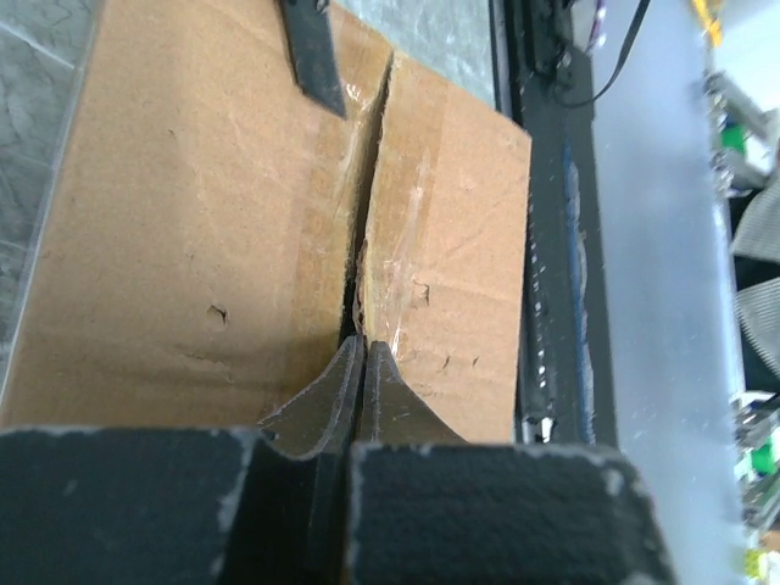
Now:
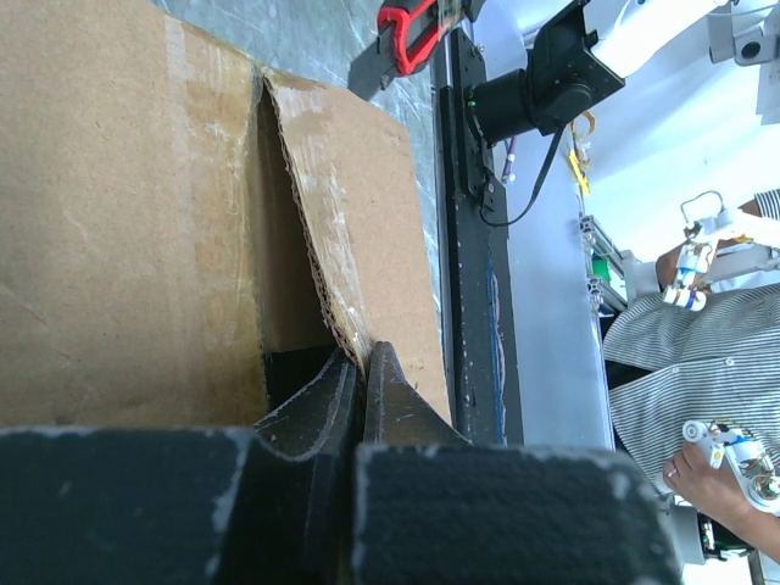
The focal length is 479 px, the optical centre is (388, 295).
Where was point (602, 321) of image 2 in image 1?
[732, 202]
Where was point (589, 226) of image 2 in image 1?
[717, 85]
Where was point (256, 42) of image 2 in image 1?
out of view
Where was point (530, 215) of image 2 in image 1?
[629, 84]
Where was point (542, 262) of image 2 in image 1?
[645, 141]
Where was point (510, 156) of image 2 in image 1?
[599, 13]
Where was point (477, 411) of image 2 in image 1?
[549, 319]
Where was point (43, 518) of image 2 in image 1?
on the gripper
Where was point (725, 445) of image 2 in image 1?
out of view
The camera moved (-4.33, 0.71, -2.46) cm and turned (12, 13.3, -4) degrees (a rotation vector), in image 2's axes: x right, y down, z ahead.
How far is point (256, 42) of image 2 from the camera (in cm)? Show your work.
In image 1: out of view, so can't triangulate
Depth by eye ~ 27.6 cm
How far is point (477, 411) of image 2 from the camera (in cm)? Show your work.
In image 1: (549, 319)
Lens distortion: small
With the camera's turn undone = (549, 319) rotated by (-12, -13.3, 4) degrees = (430, 426)
Parallax in x = 430 - 477 = -47 px
Pixels from centre = 430 - 388 = 42 px
Depth = (focal length * move right - pixels from centre * move ahead) / parallax = (479 * (-4.33) - 42 * (-2.46)) / (-47) = (-2074.07 - (-103.32)) / (-47) = -1970.75 / (-47) = 41.9 cm
